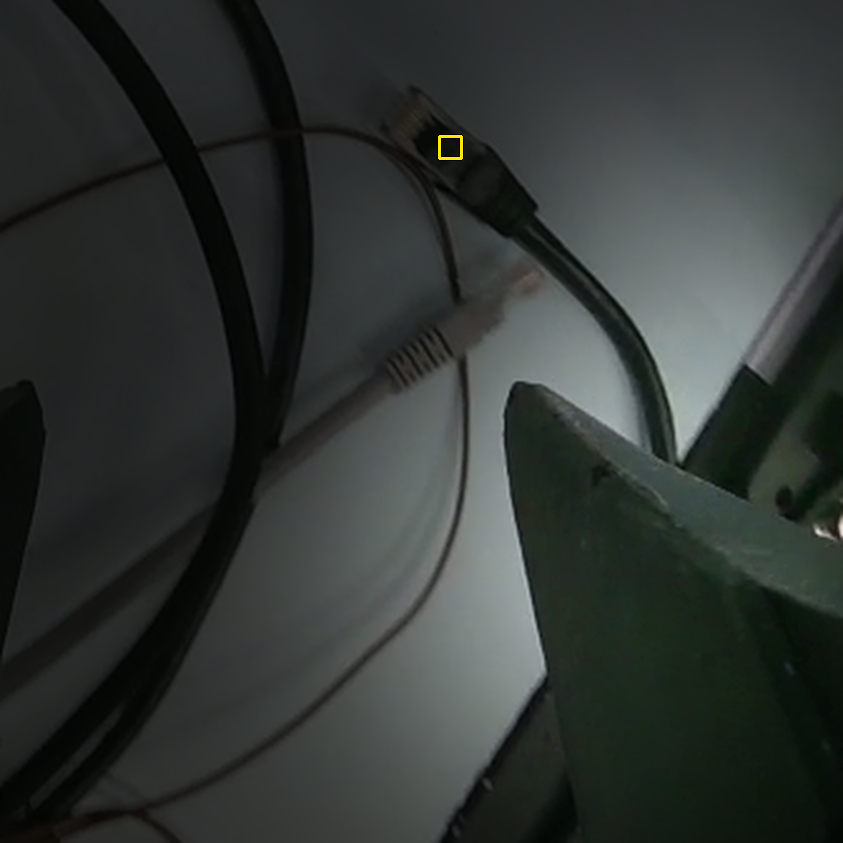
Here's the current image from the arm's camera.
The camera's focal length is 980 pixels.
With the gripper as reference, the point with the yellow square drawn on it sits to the right.
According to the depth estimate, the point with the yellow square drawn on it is 20.8 cm from the camera.
